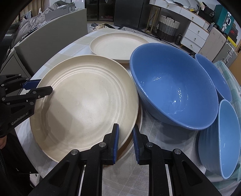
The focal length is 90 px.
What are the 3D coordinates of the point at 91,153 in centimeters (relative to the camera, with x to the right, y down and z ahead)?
(-2.7, 3.9, 6.2)

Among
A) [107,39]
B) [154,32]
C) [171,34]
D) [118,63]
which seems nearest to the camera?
[118,63]

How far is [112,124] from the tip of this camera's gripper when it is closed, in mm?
21

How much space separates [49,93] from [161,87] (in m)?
0.228

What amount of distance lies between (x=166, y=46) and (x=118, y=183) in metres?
0.267

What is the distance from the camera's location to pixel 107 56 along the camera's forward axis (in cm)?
23.5

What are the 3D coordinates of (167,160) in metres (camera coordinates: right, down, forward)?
(0.036, 0.047, 0.061)

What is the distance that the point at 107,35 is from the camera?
10.51 inches

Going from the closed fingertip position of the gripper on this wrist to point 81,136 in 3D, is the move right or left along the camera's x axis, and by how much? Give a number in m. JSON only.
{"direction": "left", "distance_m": 0.070}

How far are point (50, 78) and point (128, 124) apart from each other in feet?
0.595

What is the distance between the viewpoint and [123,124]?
0.126 meters

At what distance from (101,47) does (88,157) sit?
0.303 metres

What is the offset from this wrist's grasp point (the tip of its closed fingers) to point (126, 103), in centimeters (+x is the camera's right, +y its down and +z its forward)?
(0.1, -3.7, 1.4)

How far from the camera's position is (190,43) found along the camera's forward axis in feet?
3.060

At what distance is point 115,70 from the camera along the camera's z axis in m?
0.165

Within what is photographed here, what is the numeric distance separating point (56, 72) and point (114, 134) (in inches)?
6.89

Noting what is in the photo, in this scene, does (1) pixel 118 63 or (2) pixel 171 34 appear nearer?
(1) pixel 118 63

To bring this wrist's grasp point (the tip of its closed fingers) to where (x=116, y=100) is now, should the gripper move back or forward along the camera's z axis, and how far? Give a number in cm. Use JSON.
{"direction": "forward", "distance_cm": 2.4}

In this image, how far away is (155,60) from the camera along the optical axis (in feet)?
0.518

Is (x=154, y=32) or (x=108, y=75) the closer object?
(x=108, y=75)

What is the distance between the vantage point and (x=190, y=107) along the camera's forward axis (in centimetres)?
14.8

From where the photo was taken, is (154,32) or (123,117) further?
(154,32)

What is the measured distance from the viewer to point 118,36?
28.1 centimetres

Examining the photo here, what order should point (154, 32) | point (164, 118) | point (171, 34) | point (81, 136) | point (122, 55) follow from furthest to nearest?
point (154, 32), point (171, 34), point (122, 55), point (81, 136), point (164, 118)

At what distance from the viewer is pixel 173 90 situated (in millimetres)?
175

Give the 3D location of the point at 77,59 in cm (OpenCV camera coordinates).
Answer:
(-10.1, -9.4, 16.0)

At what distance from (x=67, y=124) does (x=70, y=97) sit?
52mm
